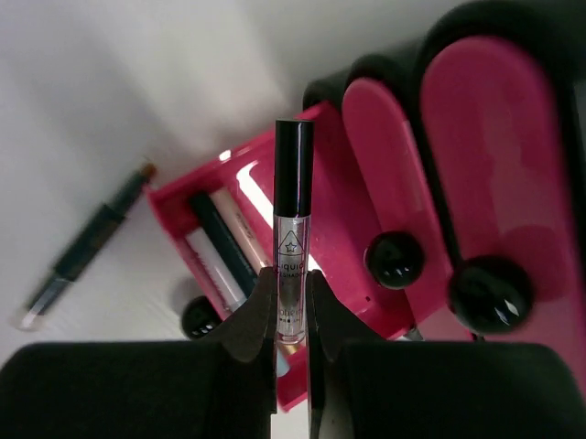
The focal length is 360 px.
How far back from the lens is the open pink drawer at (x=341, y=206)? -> approx. 10.3 in
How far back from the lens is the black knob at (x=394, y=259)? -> approx. 7.1 in
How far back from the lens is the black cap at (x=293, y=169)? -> approx. 4.7 in
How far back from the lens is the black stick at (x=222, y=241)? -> approx. 9.0 in
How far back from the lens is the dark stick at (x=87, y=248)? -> approx. 8.3 in
